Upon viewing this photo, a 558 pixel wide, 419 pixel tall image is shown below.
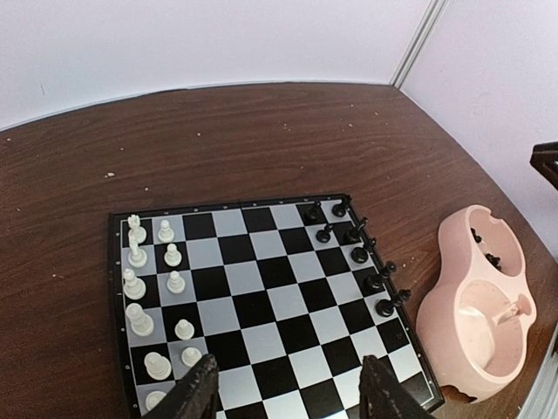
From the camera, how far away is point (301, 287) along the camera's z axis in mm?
275

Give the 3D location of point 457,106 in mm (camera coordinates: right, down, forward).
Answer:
(463, -304, 669)

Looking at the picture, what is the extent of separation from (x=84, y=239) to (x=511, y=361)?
0.498 metres

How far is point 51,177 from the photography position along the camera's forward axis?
28.4cm

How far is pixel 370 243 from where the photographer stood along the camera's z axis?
0.327 m

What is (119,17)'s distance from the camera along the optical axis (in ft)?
1.067

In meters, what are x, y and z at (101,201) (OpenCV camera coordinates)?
(-0.210, -0.019, 0.288)

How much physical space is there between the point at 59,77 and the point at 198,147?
0.913ft

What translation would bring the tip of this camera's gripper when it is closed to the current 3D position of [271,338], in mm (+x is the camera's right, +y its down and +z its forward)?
(-14, 50, 144)

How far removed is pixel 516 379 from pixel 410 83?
80.0 centimetres

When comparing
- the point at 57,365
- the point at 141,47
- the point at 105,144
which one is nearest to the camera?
the point at 57,365

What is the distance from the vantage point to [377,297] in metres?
0.290

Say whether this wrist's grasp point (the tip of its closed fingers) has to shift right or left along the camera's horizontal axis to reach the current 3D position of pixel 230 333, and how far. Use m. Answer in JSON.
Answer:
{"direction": "left", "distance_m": 0.048}

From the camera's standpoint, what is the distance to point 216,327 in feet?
0.753

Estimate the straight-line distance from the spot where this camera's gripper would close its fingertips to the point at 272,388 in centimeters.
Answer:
14.4

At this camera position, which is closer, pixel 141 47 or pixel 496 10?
pixel 141 47

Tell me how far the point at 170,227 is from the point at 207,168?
110 mm

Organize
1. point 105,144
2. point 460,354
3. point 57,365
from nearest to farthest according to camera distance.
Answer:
point 57,365
point 460,354
point 105,144

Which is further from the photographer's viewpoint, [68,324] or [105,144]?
[105,144]

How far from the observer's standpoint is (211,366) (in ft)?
0.281

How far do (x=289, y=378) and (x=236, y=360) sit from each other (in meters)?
0.046

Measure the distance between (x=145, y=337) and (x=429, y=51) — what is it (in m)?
0.905

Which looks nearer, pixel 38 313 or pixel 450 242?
pixel 38 313

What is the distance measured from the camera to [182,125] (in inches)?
15.78

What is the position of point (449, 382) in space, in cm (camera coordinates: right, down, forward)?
(16.9, 17.2, 24.2)

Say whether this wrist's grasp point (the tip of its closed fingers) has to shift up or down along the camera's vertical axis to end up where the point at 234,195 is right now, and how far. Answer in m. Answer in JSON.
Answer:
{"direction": "up", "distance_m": 0.079}

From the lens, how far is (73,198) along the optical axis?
0.278m
